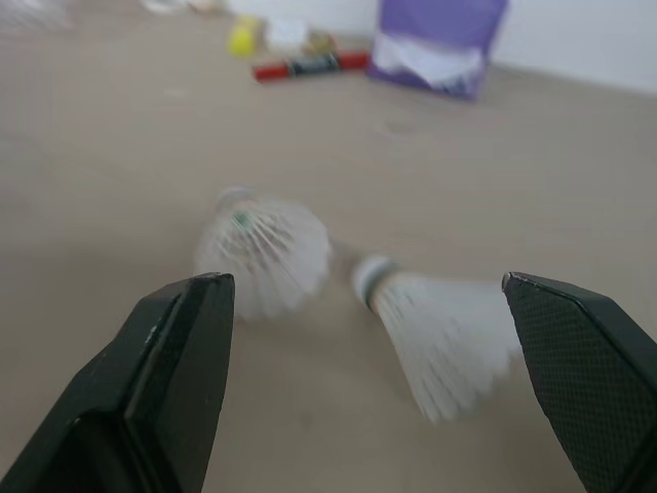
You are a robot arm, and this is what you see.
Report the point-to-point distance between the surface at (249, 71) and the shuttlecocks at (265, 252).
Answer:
approximately 0.329m
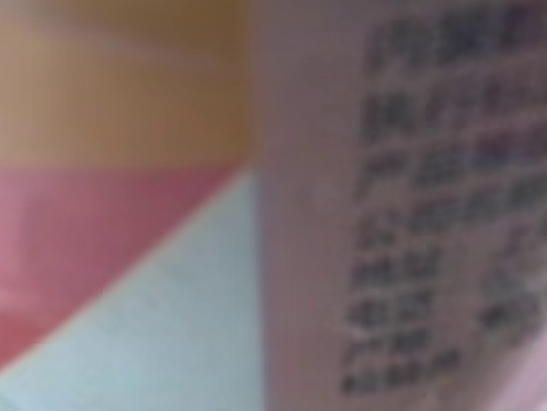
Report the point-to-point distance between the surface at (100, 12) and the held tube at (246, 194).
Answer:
approximately 0.016m
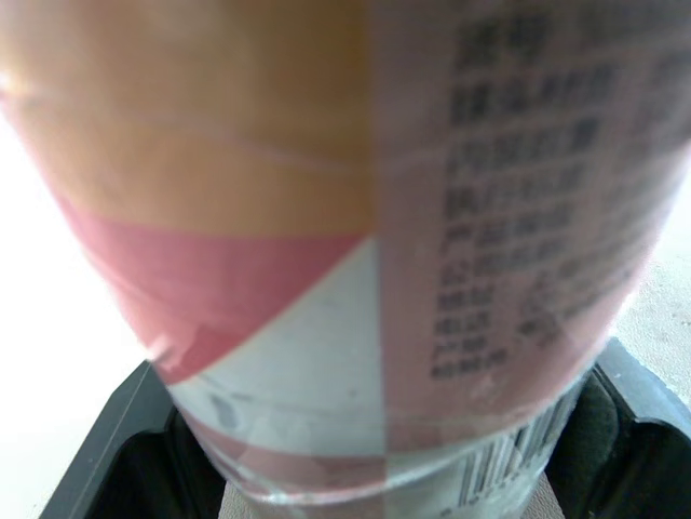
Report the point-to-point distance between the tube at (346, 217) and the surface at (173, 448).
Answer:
approximately 0.049m
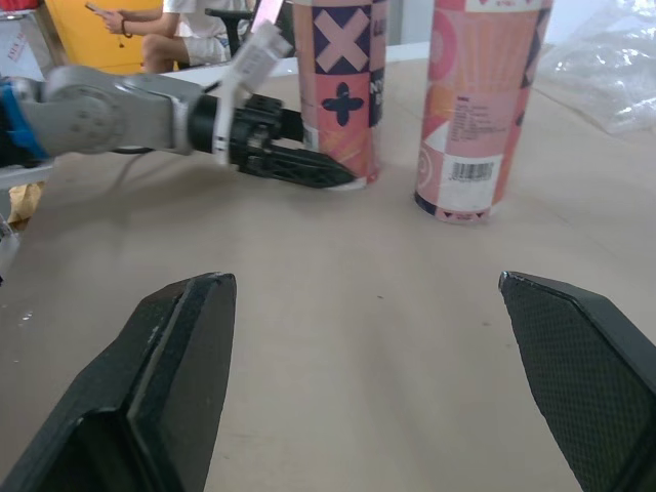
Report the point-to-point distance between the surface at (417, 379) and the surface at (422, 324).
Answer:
approximately 0.035m
